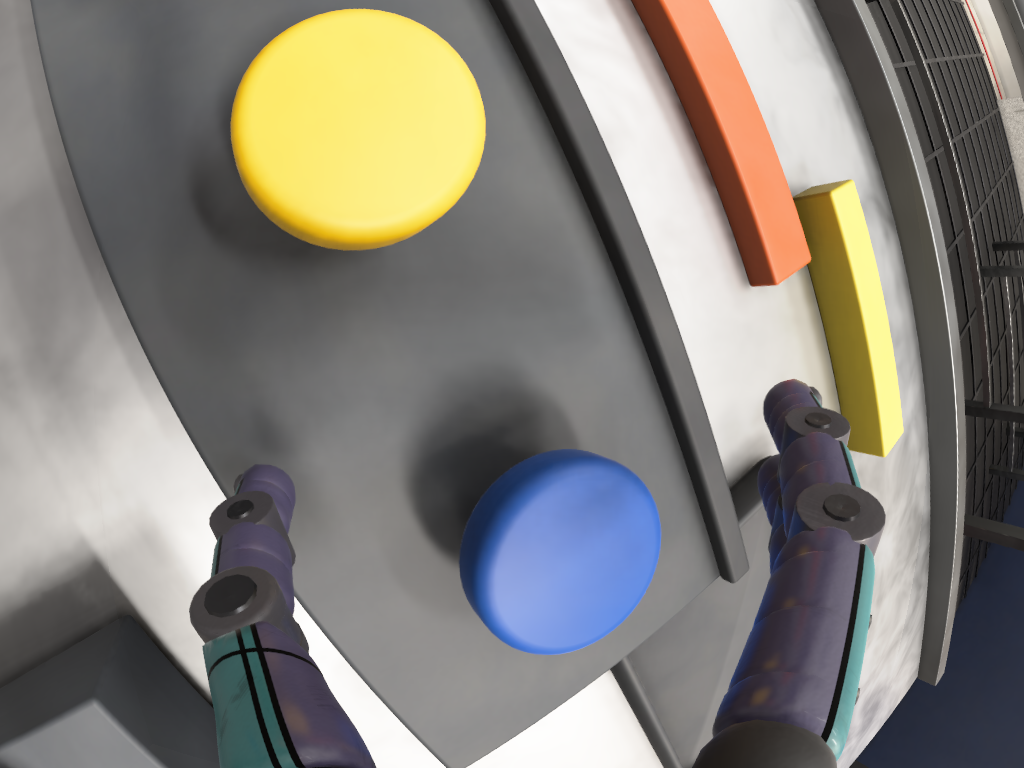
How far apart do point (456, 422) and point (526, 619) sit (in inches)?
1.95

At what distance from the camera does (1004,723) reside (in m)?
1.707

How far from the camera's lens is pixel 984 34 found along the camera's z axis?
2663mm

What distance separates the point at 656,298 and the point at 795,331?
0.521 ft

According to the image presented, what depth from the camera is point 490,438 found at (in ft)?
0.435

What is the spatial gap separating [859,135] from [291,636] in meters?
0.397

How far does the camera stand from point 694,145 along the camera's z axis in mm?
216

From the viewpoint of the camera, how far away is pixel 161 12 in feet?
0.284

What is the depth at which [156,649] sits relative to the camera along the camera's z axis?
135mm

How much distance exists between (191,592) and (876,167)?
0.447m

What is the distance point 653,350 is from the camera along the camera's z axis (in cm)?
14.5

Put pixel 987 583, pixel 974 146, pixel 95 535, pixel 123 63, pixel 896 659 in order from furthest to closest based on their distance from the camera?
pixel 987 583, pixel 974 146, pixel 896 659, pixel 95 535, pixel 123 63

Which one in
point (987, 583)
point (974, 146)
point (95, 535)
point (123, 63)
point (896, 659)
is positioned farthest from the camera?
point (987, 583)

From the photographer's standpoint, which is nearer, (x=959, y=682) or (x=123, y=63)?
(x=123, y=63)

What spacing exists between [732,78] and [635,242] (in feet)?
0.453

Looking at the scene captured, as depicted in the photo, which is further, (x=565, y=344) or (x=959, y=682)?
(x=959, y=682)

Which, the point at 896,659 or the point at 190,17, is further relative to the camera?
the point at 896,659

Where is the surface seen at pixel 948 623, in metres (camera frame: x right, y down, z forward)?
(0.465, 0.255, 0.391)

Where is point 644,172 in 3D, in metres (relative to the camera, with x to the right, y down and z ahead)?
(0.055, -0.088, 0.205)

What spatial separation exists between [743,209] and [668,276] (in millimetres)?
50

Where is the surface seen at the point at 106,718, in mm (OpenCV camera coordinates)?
(-105, 86, 89)

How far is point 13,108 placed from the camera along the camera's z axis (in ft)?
0.342

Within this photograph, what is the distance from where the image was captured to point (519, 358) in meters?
0.134
